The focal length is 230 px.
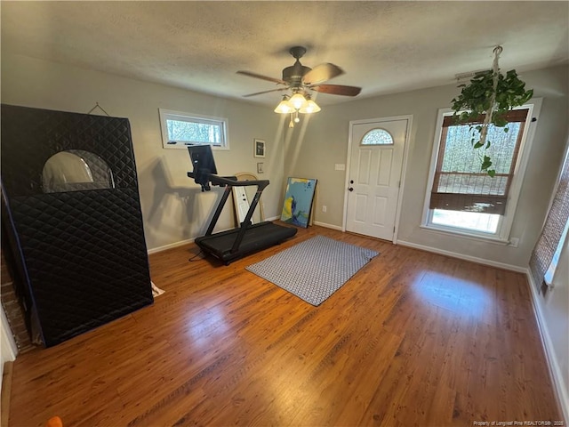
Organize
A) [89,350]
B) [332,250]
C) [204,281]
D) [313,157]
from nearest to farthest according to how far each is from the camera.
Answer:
[89,350] → [204,281] → [332,250] → [313,157]

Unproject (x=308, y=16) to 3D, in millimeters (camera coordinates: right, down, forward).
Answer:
(164, -1323, 1521)

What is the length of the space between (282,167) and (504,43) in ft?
11.9

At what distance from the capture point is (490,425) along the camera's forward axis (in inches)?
48.7

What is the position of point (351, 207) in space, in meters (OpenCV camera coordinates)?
(1.23, -0.11, 4.16)

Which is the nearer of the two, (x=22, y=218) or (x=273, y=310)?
(x=22, y=218)

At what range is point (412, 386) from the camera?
4.71ft

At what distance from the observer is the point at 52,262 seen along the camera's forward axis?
63.6 inches

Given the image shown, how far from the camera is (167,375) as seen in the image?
1.50 metres

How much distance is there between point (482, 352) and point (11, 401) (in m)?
3.10

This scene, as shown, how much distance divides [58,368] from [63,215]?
3.42ft

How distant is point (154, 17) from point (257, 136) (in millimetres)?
2787

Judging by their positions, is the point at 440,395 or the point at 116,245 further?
the point at 116,245

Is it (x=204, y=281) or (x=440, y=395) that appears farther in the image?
(x=204, y=281)

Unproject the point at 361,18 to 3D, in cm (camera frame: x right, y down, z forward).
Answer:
(52, -133, 154)

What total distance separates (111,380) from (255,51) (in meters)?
2.73

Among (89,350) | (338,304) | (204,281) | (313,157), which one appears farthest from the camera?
(313,157)

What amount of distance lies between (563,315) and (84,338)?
11.5ft

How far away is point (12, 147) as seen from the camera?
1.43 meters

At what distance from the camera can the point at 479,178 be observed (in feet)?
9.46

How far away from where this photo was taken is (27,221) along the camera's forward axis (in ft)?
4.91

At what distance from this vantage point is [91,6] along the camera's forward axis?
143 centimetres

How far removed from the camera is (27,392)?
138 cm
